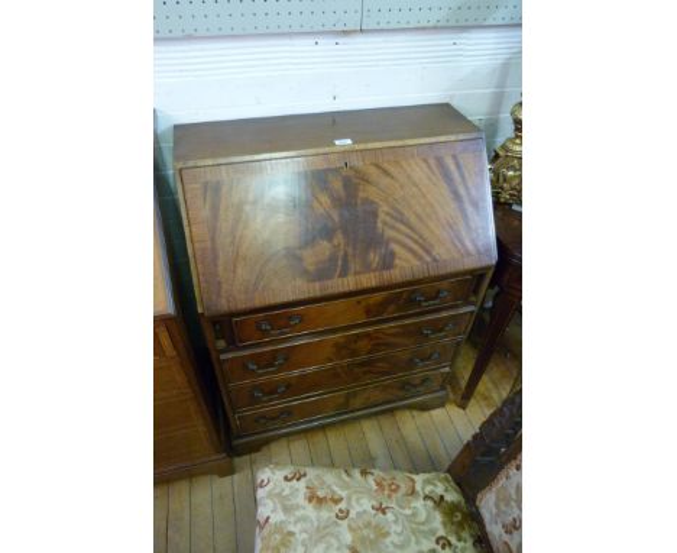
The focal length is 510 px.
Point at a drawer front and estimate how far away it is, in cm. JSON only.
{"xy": [345, 346], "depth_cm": 153.5}
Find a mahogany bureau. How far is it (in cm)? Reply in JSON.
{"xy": [336, 258], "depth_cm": 132.9}
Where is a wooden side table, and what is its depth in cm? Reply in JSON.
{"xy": [504, 294], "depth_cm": 164.6}
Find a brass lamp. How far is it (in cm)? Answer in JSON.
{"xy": [509, 165], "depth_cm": 159.6}
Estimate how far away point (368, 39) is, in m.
1.466
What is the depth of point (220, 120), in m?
1.504
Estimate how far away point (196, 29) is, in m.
1.312
